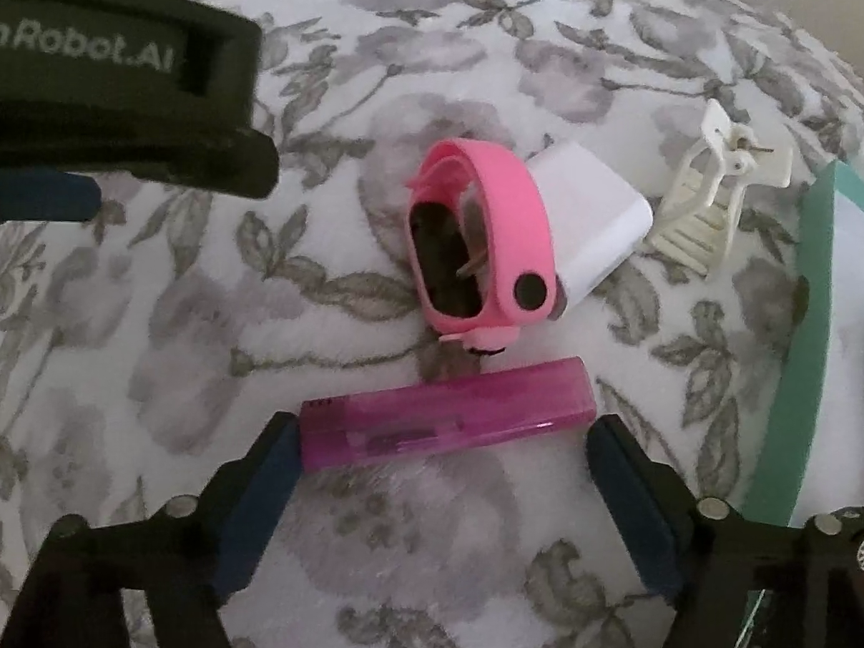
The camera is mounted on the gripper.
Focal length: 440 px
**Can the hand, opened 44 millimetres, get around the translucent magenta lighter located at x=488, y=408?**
Yes

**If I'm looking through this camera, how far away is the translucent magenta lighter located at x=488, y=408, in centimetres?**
11.4 centimetres

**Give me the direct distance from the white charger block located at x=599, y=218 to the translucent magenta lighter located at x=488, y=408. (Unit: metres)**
0.061 metres

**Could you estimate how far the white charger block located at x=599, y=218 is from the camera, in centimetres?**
11.8 centimetres

